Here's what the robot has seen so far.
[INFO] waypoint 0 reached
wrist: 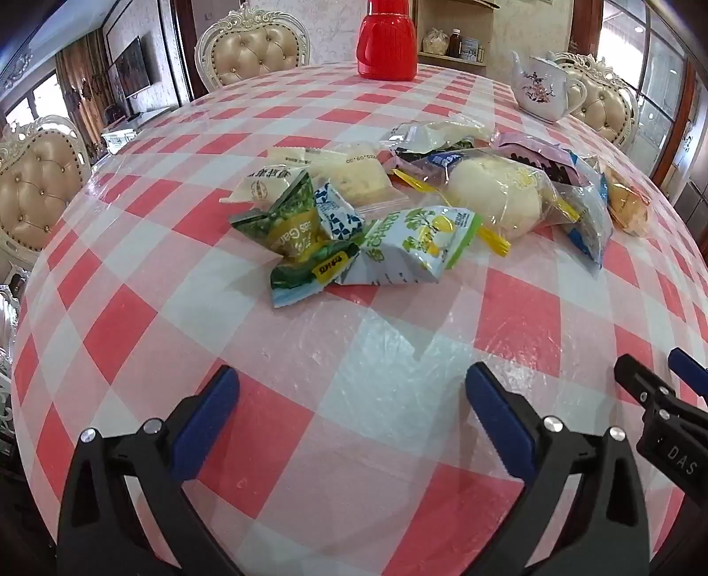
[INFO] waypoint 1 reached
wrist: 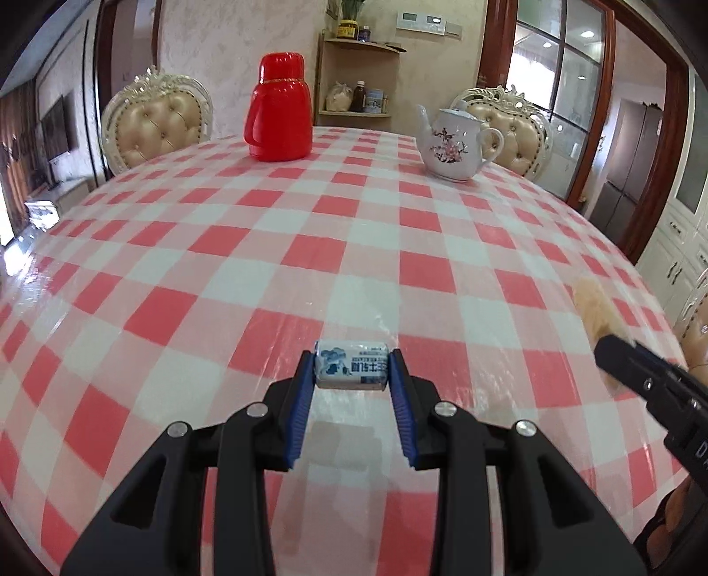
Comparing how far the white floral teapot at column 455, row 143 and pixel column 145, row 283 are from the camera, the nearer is pixel column 145, row 283.
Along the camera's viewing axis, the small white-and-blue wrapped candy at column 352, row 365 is 11.3cm out.
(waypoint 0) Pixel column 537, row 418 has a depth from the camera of 6.7cm.
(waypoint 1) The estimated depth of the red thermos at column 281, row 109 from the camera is 41.4cm.
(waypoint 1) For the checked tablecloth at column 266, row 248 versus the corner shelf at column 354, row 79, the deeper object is the corner shelf.
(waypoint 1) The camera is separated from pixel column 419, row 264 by 26.5cm.
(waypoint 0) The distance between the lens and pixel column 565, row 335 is 12.2cm.
